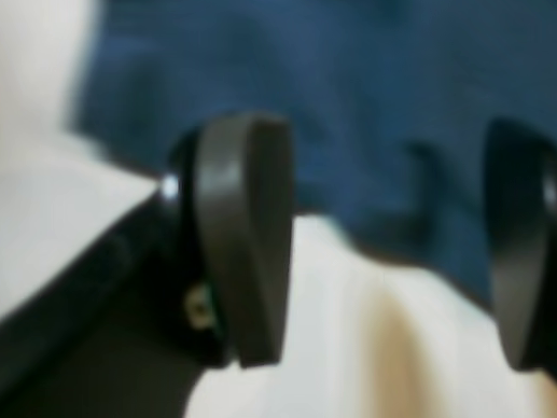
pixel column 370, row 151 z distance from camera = 6.7 inches.
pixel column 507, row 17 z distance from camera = 6.3 inches.
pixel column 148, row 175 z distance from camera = 7.6 inches.
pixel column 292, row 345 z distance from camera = 7.5 inches.
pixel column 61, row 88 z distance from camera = 7.6 inches.
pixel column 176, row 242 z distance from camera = 3.3 inches.
